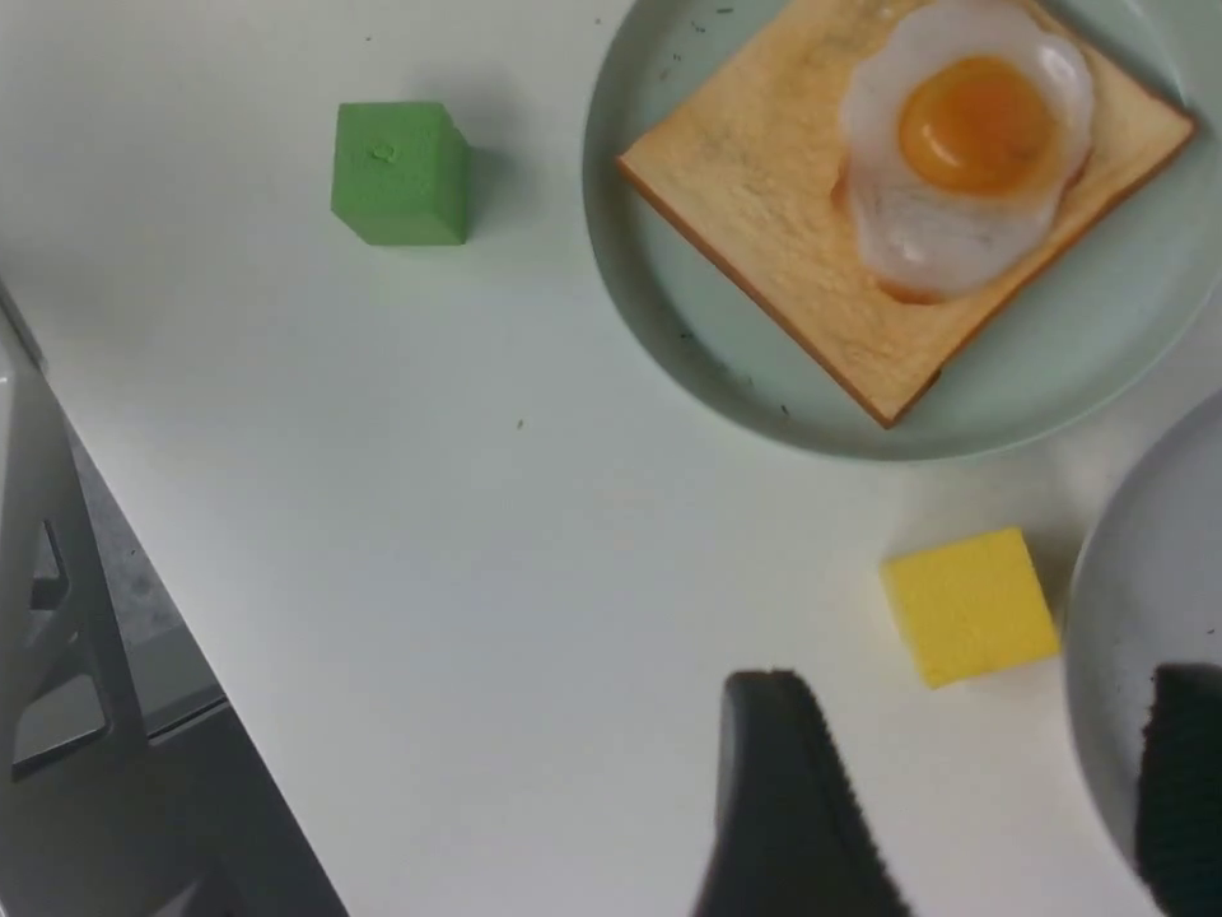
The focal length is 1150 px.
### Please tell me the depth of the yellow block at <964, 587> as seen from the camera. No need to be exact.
It's 12 inches away.

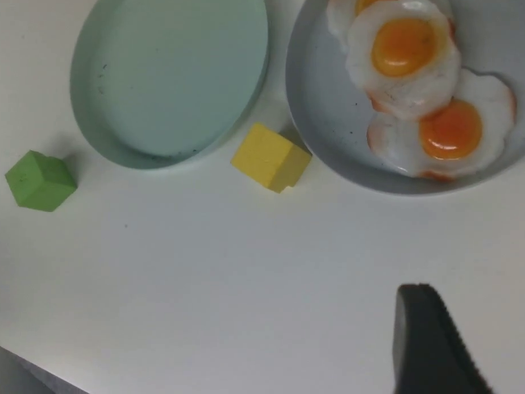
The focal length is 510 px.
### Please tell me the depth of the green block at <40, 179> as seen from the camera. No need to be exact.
It's 16 inches away.

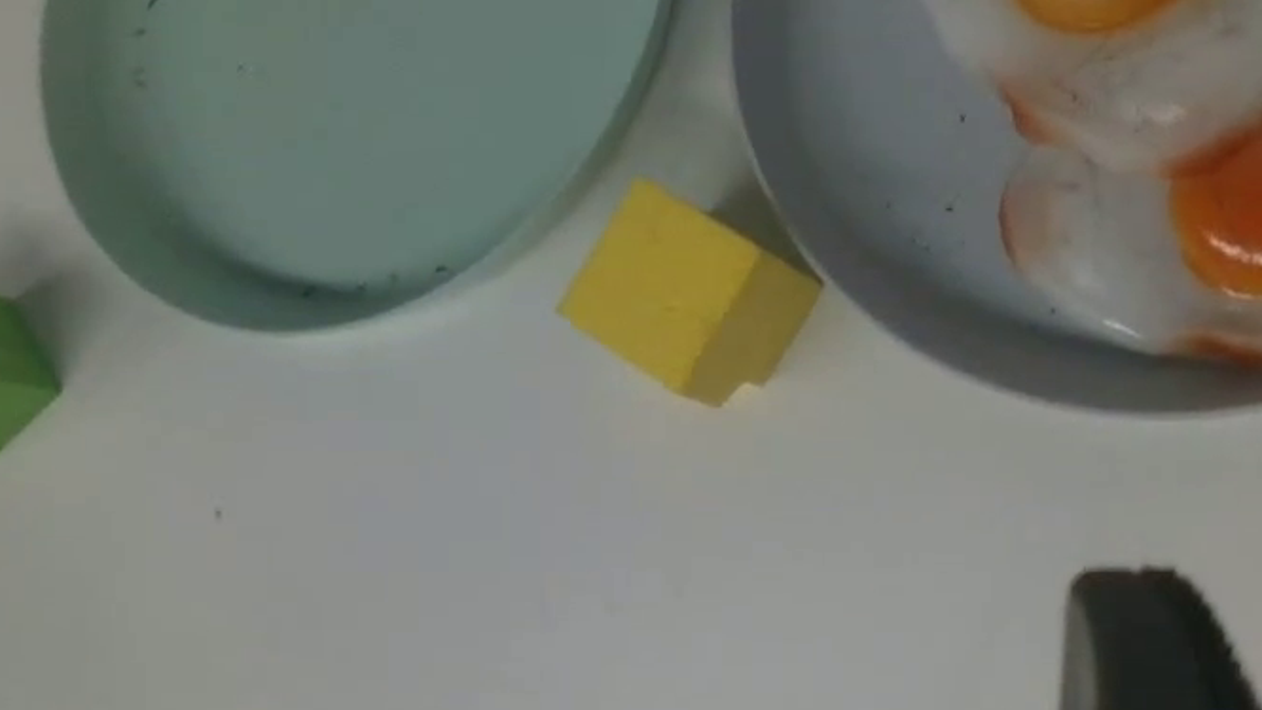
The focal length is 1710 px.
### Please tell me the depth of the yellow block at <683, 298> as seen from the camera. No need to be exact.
It's 14 inches away.

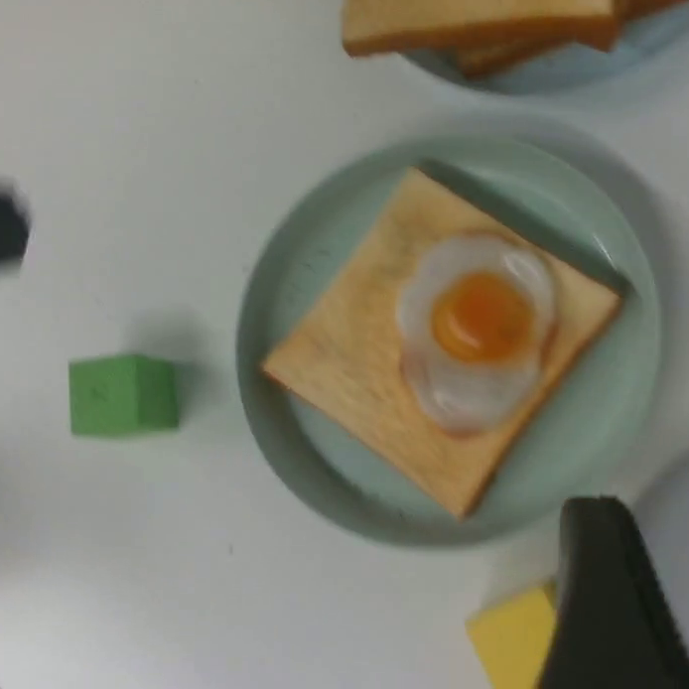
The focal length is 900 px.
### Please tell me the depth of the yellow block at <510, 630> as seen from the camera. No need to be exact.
It's 14 inches away.

